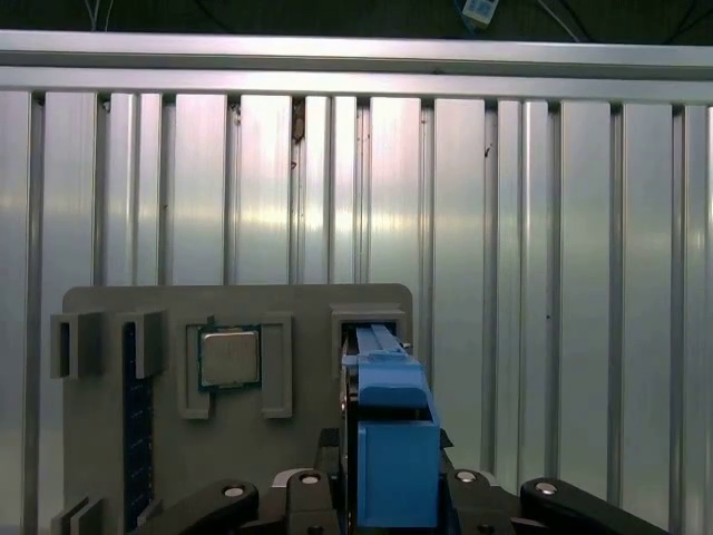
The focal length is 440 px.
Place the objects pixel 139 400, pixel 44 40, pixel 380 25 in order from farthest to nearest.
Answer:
1. pixel 380 25
2. pixel 44 40
3. pixel 139 400

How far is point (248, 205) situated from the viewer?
0.890 ft

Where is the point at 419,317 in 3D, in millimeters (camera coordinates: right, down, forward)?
(40, 27, 272)

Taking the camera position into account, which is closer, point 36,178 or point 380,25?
point 36,178

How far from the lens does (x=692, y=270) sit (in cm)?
27.6

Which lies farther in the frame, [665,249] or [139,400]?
[665,249]

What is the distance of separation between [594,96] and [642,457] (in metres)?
0.228

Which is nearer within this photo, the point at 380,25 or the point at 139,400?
the point at 139,400

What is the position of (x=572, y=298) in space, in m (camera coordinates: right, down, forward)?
(0.136, 0.016, 0.274)

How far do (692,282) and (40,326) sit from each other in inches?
16.04

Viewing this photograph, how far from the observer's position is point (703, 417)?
274 mm

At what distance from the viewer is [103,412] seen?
25.9cm

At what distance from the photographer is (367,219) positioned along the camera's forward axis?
274 mm

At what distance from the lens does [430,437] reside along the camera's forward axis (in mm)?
112

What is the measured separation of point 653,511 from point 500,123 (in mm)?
260

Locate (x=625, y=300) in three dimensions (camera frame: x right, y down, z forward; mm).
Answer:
(170, 17, 275)

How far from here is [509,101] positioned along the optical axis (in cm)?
27.5

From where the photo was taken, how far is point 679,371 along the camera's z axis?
0.902ft

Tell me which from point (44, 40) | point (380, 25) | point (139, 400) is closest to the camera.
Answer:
point (139, 400)

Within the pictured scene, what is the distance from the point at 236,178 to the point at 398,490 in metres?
0.215

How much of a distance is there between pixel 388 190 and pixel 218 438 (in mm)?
180

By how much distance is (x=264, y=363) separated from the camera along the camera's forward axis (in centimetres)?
25.4
